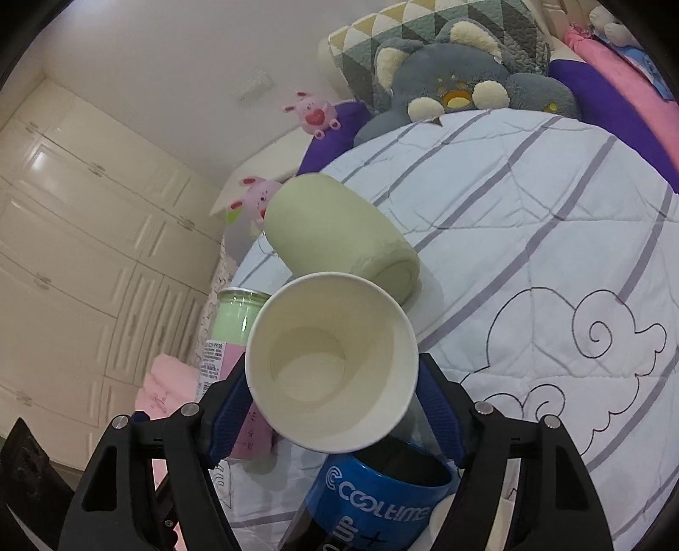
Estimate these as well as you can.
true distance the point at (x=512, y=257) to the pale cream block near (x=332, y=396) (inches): Pale cream block not found
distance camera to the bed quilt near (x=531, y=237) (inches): 4.8
